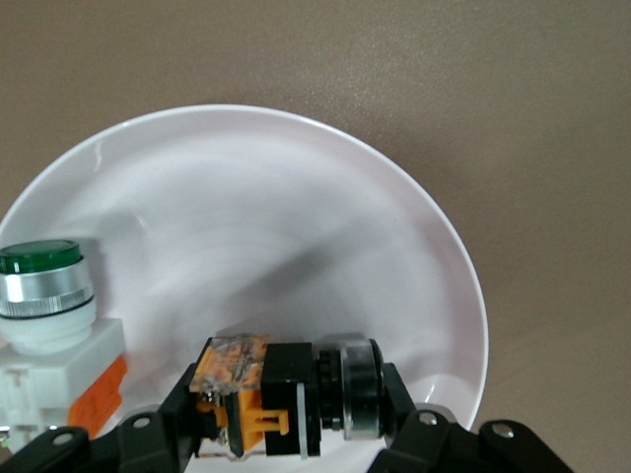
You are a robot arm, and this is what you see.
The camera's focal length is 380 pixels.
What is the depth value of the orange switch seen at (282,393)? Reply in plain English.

I'd say 12.1cm.

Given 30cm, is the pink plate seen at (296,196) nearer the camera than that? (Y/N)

Y

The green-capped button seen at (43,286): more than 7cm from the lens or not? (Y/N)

Y

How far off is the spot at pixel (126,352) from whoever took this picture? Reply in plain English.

It's roughly 15.5cm from the lens.

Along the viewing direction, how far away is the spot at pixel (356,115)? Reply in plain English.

It's about 13.8cm away.

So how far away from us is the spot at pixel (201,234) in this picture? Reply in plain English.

About 14.5cm from the camera.

